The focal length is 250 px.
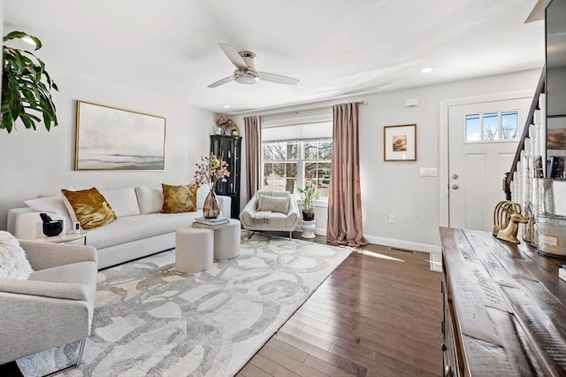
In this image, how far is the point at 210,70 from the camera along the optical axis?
317 centimetres

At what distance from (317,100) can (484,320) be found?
13.8 ft

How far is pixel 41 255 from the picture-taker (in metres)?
1.82

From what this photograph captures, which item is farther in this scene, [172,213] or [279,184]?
[279,184]

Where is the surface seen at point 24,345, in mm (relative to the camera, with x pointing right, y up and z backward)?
(-1201, -729, -1159)

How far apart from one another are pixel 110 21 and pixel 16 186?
2.30 m

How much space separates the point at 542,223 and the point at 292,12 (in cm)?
212

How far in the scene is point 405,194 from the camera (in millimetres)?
3818

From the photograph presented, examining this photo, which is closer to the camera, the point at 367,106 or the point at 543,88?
the point at 543,88

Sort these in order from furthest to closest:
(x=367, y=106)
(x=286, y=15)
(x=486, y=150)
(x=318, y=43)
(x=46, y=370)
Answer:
(x=367, y=106) > (x=486, y=150) > (x=318, y=43) > (x=286, y=15) > (x=46, y=370)

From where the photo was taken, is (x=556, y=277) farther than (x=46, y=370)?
No

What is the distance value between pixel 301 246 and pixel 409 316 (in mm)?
1971

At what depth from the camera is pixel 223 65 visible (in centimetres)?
300

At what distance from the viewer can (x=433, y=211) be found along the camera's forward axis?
362 centimetres

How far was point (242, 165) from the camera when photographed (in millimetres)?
5359

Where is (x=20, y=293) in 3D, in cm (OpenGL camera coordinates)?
(-124, -49, -118)

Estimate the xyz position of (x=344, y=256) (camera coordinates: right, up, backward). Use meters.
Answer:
(0.85, -0.93, -3.45)

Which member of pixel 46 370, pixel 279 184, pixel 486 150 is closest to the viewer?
pixel 46 370

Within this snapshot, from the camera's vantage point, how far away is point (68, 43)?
2545 mm

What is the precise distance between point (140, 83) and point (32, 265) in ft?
9.32

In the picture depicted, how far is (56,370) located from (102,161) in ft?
9.88

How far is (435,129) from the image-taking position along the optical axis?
3590mm

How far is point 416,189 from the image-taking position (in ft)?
12.3
